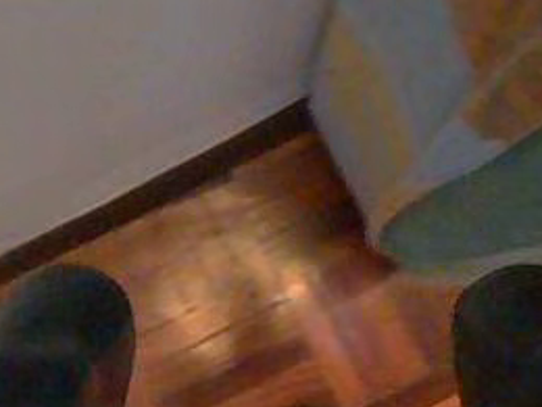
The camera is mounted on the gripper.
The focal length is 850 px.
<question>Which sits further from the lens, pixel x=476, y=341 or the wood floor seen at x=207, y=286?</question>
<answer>The wood floor seen at x=207, y=286 is further.</answer>
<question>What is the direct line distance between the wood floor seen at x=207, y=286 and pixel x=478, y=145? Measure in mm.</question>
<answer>My estimate is 342 mm.</answer>
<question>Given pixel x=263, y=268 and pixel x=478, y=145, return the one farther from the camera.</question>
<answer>My answer is pixel x=263, y=268.</answer>
